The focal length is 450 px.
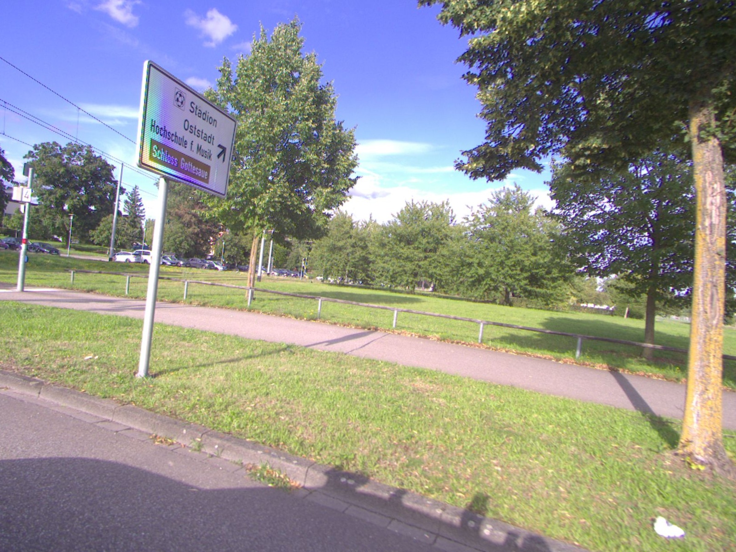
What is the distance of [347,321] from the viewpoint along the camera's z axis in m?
12.7

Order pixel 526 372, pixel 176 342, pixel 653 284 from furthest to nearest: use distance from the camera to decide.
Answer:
1. pixel 653 284
2. pixel 526 372
3. pixel 176 342

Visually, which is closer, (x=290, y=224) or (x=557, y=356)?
(x=557, y=356)

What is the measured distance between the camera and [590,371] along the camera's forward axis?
9.88 metres

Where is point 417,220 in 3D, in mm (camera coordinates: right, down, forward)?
(4954, -5373, 46321)

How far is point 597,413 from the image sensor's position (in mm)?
6325

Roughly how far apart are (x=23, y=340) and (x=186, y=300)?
26.3 feet

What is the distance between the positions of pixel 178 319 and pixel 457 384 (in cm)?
671

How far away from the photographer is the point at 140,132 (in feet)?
14.8

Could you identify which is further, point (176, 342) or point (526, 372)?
point (526, 372)

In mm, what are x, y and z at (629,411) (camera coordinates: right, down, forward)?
(3718, 1866, 6643)

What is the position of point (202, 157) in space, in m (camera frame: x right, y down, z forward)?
(-2.16, -1.49, 5.85)

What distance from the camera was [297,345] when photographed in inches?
350

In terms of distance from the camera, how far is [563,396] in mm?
7367

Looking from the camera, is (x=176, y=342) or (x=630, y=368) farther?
(x=630, y=368)

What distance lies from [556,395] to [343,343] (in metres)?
4.32

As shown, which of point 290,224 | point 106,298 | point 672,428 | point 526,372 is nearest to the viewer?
point 672,428

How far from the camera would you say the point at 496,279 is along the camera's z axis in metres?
36.8

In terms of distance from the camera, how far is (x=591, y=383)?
337 inches

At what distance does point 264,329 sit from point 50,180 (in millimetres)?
70268

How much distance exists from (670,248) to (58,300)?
14914 millimetres

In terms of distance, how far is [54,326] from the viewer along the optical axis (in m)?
7.27

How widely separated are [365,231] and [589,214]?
3685cm
